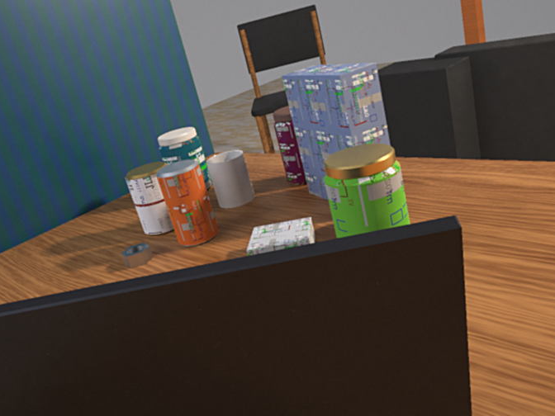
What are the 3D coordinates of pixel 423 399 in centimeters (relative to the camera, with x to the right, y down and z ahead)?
(7.6, 9.9, 28.4)

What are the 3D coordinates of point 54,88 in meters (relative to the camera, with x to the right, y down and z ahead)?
(-0.458, -0.245, 1.101)

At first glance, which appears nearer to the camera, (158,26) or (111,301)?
(111,301)

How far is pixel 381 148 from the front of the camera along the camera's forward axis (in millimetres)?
610

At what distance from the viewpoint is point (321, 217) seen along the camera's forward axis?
0.817m

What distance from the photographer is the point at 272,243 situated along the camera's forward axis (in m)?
0.701

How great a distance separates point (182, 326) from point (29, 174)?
96.0 cm

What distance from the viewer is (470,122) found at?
2087mm

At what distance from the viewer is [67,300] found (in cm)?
23.7

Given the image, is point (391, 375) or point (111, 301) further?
point (391, 375)

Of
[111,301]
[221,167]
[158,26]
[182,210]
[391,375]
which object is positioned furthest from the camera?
[158,26]

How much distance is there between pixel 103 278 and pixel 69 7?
628 mm

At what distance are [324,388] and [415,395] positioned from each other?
0.048 metres

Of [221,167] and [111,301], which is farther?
[221,167]

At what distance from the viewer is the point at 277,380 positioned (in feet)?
0.894

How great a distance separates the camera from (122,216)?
1060mm

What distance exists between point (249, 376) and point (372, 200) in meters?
0.344

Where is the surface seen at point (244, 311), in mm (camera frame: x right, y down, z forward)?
(-15, 46, 242)

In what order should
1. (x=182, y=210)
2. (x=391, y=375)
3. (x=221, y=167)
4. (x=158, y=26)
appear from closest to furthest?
(x=391, y=375) < (x=182, y=210) < (x=221, y=167) < (x=158, y=26)

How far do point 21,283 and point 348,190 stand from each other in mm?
578

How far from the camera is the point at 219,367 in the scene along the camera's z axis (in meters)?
0.266

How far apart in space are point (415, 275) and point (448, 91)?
1866 millimetres

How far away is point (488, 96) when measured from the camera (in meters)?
2.048
